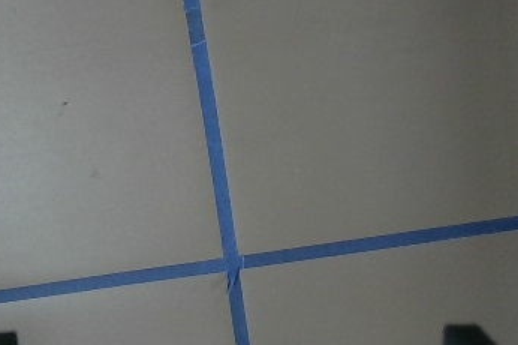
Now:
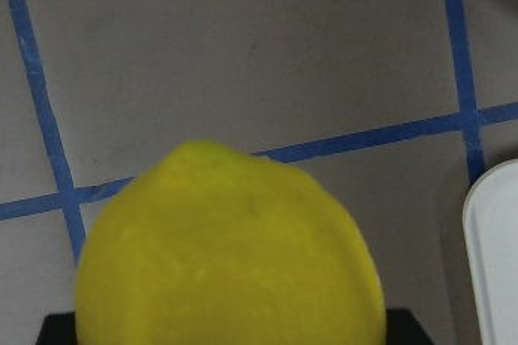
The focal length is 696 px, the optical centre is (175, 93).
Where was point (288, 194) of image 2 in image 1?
out of view
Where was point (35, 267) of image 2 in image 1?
out of view
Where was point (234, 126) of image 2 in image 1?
out of view
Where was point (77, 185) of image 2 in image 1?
out of view
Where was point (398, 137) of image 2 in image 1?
out of view
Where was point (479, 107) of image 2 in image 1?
out of view
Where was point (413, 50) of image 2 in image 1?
out of view
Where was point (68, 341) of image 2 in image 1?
on the gripper
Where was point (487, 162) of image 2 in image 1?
out of view
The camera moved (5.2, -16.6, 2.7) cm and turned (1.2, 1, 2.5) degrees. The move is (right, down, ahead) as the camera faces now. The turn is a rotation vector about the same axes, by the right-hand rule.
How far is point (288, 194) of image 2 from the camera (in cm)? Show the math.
In image 1: out of view, so can't triangulate
Depth by eye ≈ 13.7 cm
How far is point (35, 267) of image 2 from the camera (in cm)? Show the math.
In image 1: out of view, so can't triangulate
Depth by eye ≈ 41.8 cm
